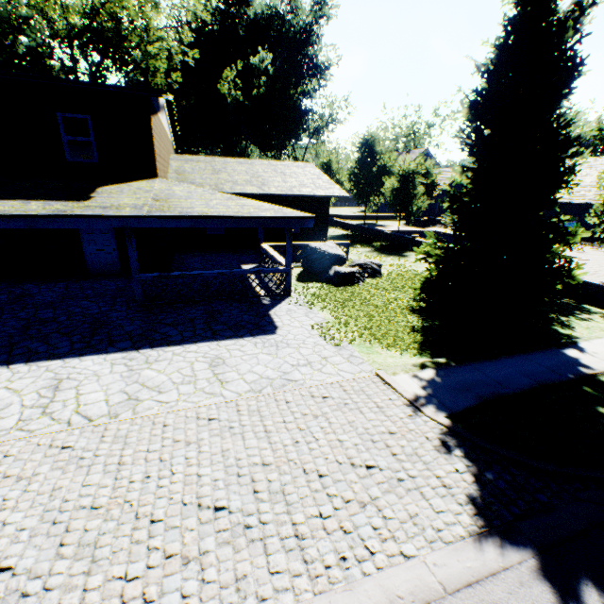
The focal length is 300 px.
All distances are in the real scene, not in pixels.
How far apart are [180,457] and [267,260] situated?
1079 centimetres

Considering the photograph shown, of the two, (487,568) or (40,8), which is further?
(40,8)

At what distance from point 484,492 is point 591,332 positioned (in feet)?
27.3

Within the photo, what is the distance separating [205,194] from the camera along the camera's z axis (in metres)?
11.0

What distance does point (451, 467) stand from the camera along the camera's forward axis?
4.42 meters

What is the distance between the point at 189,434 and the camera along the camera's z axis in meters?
4.86

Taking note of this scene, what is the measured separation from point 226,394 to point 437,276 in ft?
26.3

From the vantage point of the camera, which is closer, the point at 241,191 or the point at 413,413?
the point at 413,413

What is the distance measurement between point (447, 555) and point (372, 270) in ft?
38.7

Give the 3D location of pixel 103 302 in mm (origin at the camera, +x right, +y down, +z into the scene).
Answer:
(-6671, 16, 10141)

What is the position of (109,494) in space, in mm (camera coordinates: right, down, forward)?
(-2447, 2459, 3848)

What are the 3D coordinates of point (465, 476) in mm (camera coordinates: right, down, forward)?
(2330, 2477, 4297)

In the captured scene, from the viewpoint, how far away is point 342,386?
6234 mm

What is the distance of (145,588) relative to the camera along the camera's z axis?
298 centimetres

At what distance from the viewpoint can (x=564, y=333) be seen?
9.08 meters

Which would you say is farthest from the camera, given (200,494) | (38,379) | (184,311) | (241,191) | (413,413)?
(241,191)

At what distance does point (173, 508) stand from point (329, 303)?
7.79 metres

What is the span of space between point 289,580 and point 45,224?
9.42 meters

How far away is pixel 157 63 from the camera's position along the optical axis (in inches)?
1127

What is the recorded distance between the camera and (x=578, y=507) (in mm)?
3953

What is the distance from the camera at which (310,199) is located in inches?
786

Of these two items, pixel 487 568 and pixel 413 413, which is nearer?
pixel 487 568

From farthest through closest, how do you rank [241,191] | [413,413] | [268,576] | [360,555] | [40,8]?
[40,8]
[241,191]
[413,413]
[360,555]
[268,576]
